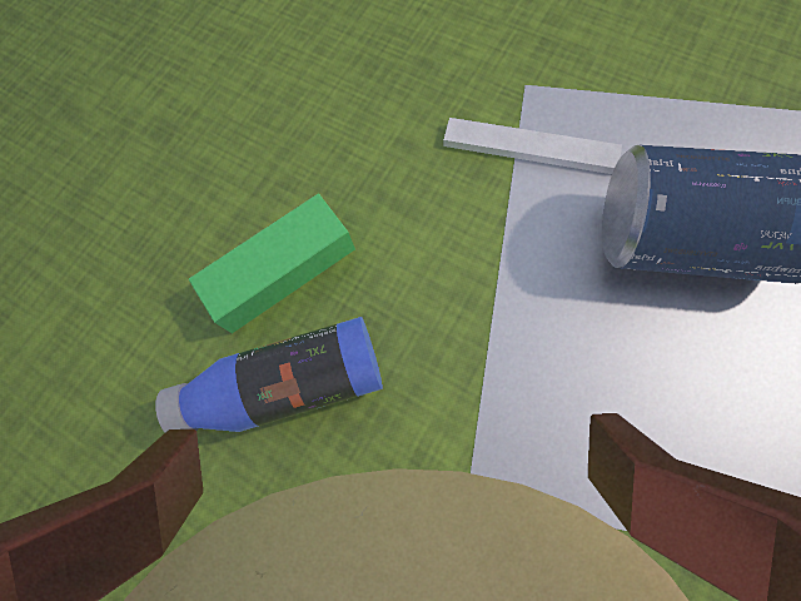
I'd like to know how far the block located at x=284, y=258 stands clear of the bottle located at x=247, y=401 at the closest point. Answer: about 0.9 in
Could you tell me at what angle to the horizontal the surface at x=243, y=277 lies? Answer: about 0°
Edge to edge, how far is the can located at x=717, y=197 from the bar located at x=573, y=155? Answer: about 0.7 in
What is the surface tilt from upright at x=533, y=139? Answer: about 90°
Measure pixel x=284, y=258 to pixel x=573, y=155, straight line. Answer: about 8.4 in
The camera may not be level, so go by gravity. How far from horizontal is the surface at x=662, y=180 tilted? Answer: about 5°
